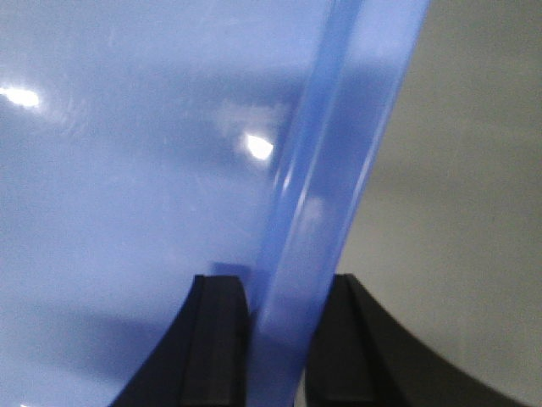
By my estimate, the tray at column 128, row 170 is 13.2 cm from the camera.
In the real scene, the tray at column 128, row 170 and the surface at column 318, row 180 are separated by 6.5 cm, point to point.
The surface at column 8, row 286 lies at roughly 14.1 cm from the camera.
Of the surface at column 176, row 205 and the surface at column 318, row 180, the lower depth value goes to the surface at column 318, row 180.
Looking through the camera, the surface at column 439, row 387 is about 6.3 cm away.
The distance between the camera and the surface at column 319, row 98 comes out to 12.1 cm.
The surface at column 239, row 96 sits 12.8 cm from the camera.
